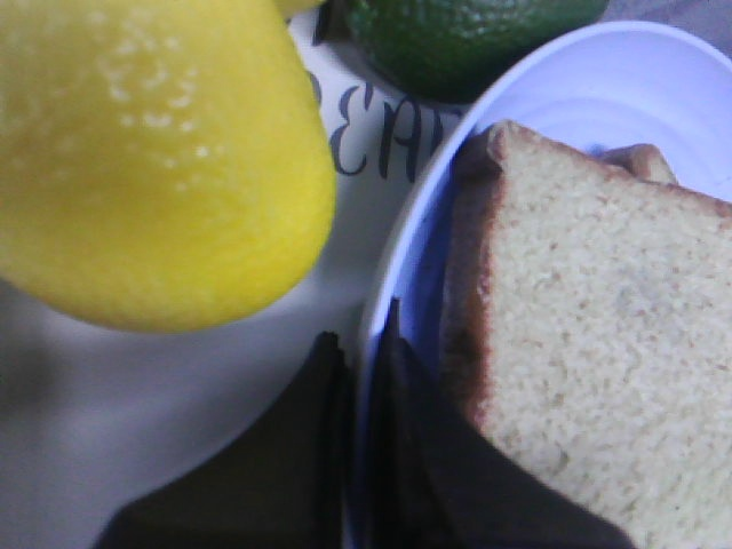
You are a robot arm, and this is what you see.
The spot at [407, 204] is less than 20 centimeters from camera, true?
Yes.
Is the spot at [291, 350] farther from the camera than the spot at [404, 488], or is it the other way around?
The spot at [291, 350].
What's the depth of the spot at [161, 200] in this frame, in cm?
About 7.8 centimeters.
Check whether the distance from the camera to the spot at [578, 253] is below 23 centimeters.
Yes.
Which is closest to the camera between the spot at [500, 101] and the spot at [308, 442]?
The spot at [308, 442].
